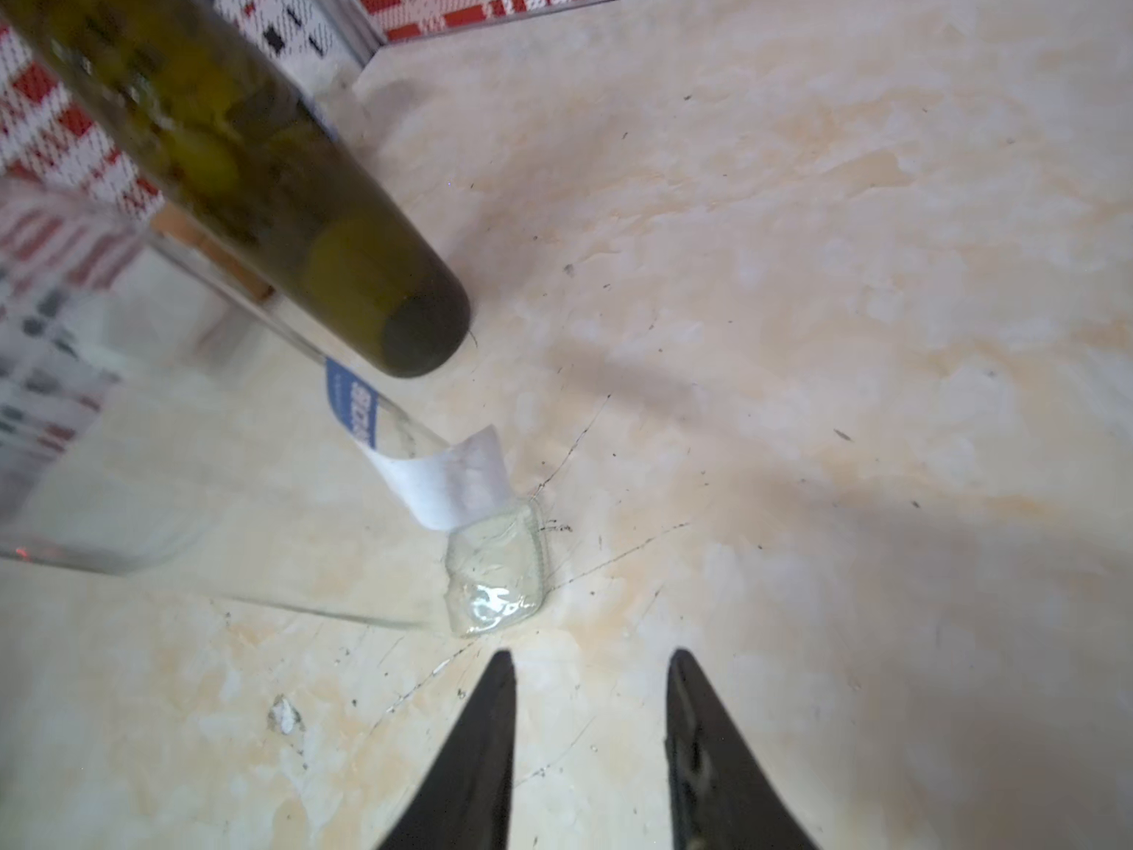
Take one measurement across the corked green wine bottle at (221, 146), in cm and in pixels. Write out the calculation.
Real size ≈ 6.8 cm
Endpoints: (168, 197), (289, 82)
Size in pixels = √((289 - 168)² + (197 - 82)²) = 167 px
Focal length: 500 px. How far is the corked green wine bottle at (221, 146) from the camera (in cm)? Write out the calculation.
Depth = focal length · real size / size in pixels = 500 · 6.8 / 167 = 20.4 cm
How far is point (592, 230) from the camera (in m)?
0.322
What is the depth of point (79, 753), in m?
0.291
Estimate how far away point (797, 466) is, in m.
0.208
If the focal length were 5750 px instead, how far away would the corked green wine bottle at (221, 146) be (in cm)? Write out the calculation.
Depth = focal length · real size / size in pixels = 5750 · 6.8 / 167 = 234.1 cm
